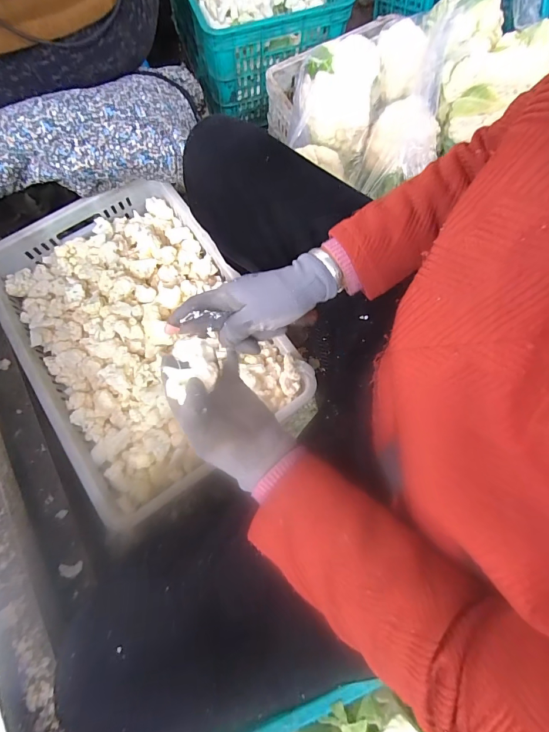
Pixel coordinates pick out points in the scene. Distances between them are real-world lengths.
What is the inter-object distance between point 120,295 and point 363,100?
0.519 meters

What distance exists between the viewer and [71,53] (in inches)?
19.57

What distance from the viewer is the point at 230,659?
32.1cm

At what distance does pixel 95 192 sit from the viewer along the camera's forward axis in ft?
1.973

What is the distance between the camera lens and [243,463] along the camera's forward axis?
1.134 feet

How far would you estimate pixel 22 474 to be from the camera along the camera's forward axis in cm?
54.7

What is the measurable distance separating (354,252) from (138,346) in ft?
1.274

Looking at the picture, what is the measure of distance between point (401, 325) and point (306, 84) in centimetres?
58.8

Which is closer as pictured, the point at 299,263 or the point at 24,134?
the point at 299,263

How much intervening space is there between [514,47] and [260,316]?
26.42 inches

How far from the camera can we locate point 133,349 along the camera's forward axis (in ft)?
1.912

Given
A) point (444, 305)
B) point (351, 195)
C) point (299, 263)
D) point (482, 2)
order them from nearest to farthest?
point (444, 305) → point (299, 263) → point (351, 195) → point (482, 2)

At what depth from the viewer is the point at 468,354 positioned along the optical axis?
0.209 m

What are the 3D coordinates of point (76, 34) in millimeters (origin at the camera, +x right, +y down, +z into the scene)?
(-287, -479, 479)

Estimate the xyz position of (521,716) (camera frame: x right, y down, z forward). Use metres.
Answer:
(0.119, 0.169, 0.206)

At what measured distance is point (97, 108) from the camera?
514 mm

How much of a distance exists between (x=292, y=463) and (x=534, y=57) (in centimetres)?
71.5

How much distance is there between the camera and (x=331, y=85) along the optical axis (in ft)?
1.868

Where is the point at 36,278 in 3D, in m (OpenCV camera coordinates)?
(-0.436, -0.162, 0.643)

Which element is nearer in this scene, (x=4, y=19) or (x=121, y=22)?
(x=4, y=19)

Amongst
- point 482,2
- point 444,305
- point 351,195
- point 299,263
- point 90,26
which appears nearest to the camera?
point 444,305

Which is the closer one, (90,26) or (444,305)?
(444,305)

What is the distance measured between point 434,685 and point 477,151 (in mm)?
398
